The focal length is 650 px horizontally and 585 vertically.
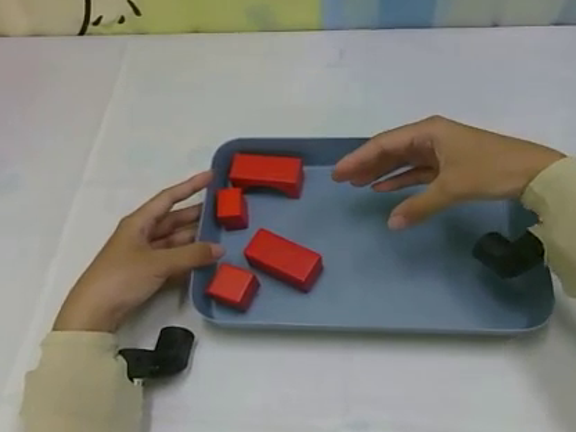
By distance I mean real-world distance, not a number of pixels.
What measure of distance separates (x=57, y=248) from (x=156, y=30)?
29.3 centimetres

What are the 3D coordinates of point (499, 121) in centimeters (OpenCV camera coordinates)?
(19.8, -9.8, 59.9)

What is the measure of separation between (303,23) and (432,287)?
13.54 inches

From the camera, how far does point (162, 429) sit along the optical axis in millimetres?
492

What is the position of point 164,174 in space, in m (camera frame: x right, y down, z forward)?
(-0.115, -0.044, 0.603)

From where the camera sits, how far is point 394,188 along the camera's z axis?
0.521m

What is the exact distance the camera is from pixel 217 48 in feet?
2.256

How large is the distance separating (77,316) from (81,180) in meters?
0.197

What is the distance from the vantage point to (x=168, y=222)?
54.2 cm

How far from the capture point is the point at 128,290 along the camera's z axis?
1.514ft

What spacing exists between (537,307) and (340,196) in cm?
18.6

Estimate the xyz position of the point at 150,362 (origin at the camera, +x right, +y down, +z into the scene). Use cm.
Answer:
(-9.9, 11.7, 48.3)

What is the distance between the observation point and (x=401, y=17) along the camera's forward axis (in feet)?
2.162

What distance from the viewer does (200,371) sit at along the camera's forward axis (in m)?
0.512

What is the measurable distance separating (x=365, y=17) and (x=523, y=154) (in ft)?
1.013

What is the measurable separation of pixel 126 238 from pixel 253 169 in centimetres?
13.3

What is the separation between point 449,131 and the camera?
443 millimetres

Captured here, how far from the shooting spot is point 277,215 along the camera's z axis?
1.884 ft
